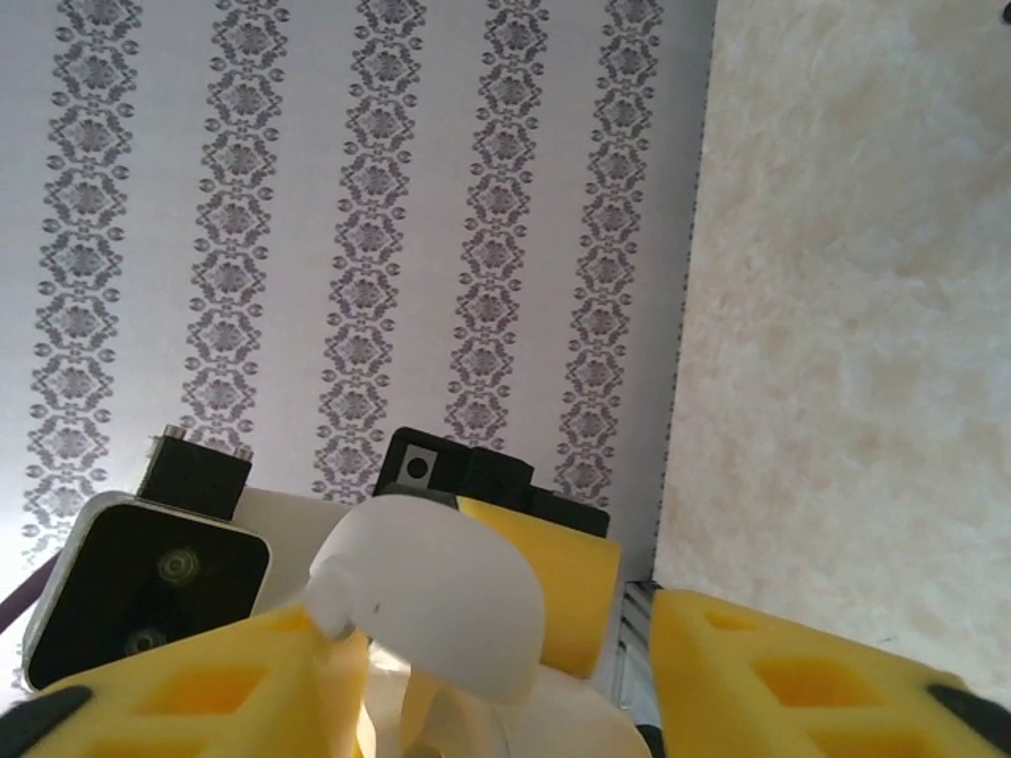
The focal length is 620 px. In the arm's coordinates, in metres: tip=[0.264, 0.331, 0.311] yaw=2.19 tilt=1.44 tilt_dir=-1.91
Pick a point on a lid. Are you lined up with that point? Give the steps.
Lid: at (436, 608)
Going straight down, the gripper lands: right of the image
Gap right in the image: about 0.024 m, ignoring height (the point only appears left of the landing spot because of the viewpoint)
Gap up in the image: about -0.002 m
Image right, in the arm's axes = (cos(yaw), sin(yaw)) = (cos(2.19), sin(2.19)) = (-0.580, 0.814)
Image up, in the arm's axes = (-sin(yaw), cos(yaw)) = (-0.814, -0.580)
Move = gap right * image right + gap up * image up = 0.024 * (-0.580, 0.814) + (-0.002) * (-0.814, -0.580) = (-0.012, 0.021) m
New position = tip + move = (0.264, 0.331) + (-0.012, 0.021) = (0.252, 0.352) m
Distance to move = sqrt((-0.012)^2 + 0.021^2) = 0.024 m
Lined up (within 0.02 m)? 0.024 >= 0.02, so no
